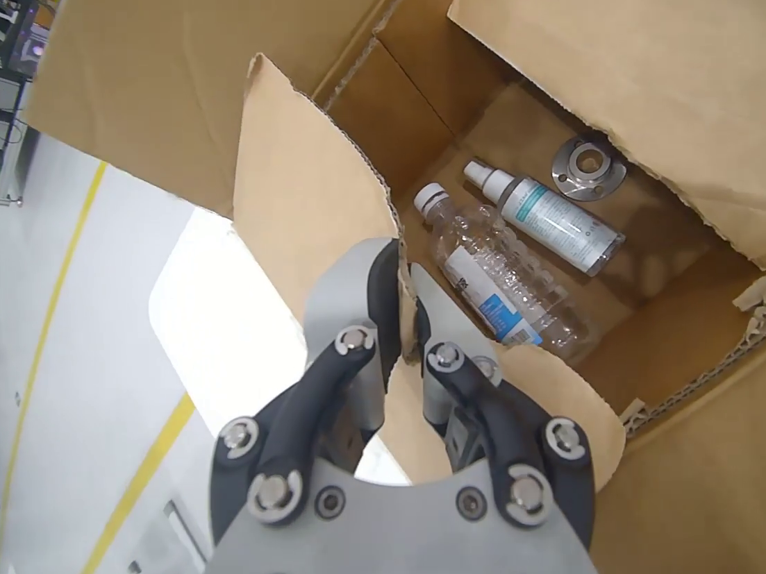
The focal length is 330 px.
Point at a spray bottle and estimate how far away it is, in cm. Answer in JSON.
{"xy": [555, 218], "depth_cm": 25.4}
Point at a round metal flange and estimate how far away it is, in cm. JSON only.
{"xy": [589, 167], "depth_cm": 26.5}
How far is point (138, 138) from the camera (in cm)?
17.5
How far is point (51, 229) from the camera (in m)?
2.070
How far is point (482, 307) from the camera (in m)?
0.253
